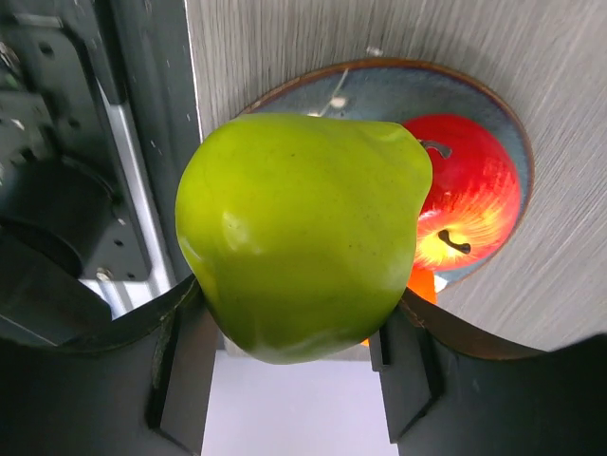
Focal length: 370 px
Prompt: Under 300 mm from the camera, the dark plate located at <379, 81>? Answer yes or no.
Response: yes

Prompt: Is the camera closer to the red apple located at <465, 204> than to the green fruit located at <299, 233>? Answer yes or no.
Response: no

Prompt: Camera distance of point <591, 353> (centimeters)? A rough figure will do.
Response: 4 cm

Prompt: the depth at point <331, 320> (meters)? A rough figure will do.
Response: 0.09 m

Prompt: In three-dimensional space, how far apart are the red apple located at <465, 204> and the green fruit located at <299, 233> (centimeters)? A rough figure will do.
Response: 11 cm

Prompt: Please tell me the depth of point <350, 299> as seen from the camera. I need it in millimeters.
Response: 91 mm

